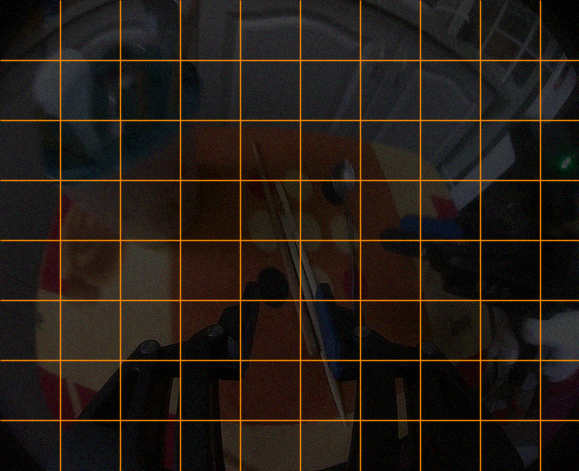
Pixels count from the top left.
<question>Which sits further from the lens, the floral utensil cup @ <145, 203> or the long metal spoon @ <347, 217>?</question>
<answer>long metal spoon</answer>
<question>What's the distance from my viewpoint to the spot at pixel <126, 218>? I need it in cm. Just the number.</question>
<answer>11.7</answer>
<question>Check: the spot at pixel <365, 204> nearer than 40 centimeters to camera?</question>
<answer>yep</answer>
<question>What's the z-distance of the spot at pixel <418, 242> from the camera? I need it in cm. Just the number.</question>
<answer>13.1</answer>
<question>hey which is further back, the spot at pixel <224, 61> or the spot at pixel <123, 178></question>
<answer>spot at pixel <224, 61></answer>
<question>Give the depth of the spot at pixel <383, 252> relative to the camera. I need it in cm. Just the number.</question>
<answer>22.4</answer>
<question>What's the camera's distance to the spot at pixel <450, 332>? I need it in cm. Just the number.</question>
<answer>19.6</answer>
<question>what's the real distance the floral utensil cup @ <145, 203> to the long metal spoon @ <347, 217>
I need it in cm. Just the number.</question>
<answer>19.2</answer>
